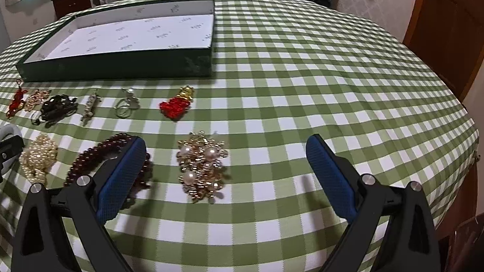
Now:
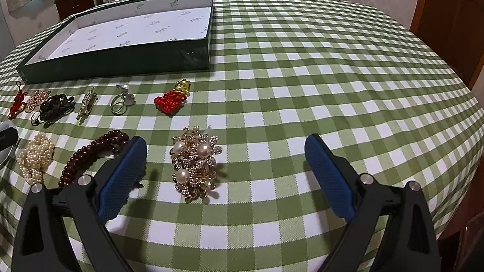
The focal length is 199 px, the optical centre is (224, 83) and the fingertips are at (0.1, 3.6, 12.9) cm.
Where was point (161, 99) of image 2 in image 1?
[166, 104]
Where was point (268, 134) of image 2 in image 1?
[267, 140]
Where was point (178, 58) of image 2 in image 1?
[181, 65]
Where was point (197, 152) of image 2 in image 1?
[204, 155]
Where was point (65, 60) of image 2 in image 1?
[68, 61]
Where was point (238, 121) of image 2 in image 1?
[239, 127]
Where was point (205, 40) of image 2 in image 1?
[209, 50]
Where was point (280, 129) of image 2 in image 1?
[278, 136]
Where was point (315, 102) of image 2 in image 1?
[310, 111]
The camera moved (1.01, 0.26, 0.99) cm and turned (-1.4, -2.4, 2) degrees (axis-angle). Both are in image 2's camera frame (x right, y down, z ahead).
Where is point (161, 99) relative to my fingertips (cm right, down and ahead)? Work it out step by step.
Same point in image 1: (166, 104)
Lens distortion: small
Without the rotation = (166, 104) rotated by (1.4, 2.4, -2) degrees = (176, 101)
Shift in x = 176 - 161 = 15 px
Pixels from centre = 176 - 224 = -48 px
Depth = (focal length * move right - pixels from centre * move ahead) / shift = (199 * 1.01 - (-48) * 0.99) / 15 = (200.99 - (-47.52)) / 15 = 248.51 / 15 = 16.6 cm
Right of the camera ~ -5.4 cm
Down from the camera ~ 1.4 cm
From the fingertips = (right, down, depth) - fingertips = (-5.4, 1.4, 16.6) - (0.1, 3.6, 12.9) = (-5.5, -2.2, 3.7) cm
Is that point where the fingertips would close? no
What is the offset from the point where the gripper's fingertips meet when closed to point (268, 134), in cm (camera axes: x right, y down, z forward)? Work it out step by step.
Same point in image 1: (267, 140)
Lens distortion: small
Without the rotation = (267, 140) rotated by (1.4, 2.4, -2) degrees = (277, 134)
Shift in x = 277 - 268 = 9 px, too small to triangulate
Depth ~ 13.8 cm
Right of the camera ~ 3.2 cm
Down from the camera ~ 3.7 cm
From the fingertips = (right, down, depth) - fingertips = (3.2, 3.7, 13.8) - (0.1, 3.6, 12.9) = (3.1, 0.1, 0.9) cm
Is that point where the fingertips would close? maybe
